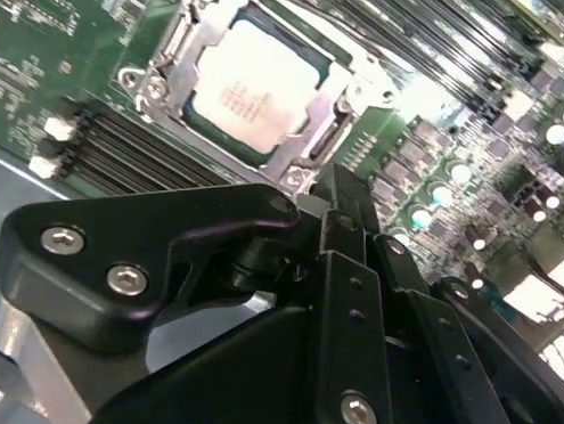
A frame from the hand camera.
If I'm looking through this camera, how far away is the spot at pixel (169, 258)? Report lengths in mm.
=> ~80 millimetres
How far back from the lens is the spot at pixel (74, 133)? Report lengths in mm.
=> ~197 millimetres
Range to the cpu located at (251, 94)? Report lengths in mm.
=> ~188 millimetres
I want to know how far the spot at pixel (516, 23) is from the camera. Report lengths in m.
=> ~0.169 metres
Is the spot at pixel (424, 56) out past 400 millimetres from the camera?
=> No
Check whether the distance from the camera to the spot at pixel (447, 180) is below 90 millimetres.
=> No
